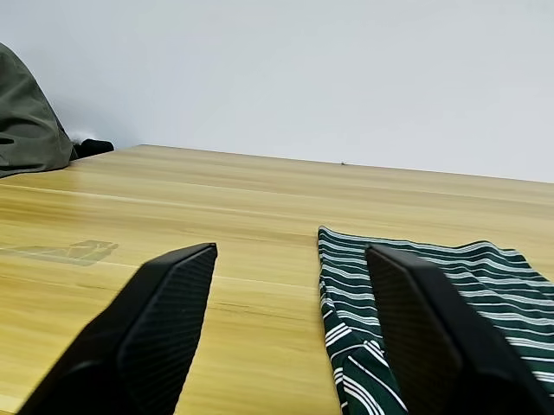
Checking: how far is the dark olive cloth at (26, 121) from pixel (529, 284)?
My estimate is 93.9 centimetres.

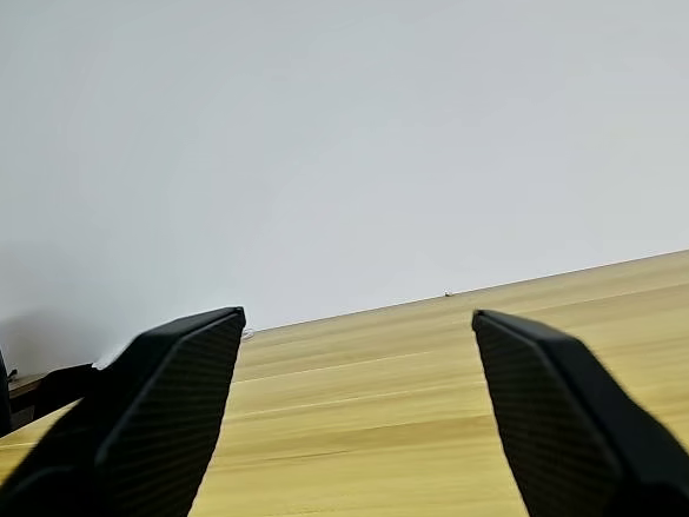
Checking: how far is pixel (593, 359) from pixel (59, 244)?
My estimate is 121.2 centimetres.

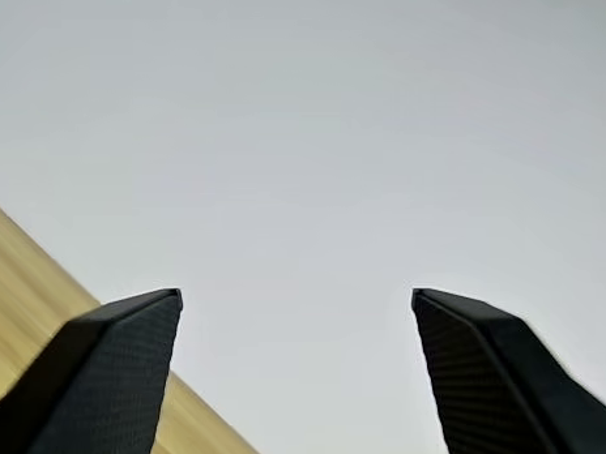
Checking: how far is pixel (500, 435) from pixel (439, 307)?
My estimate is 2.7 centimetres.

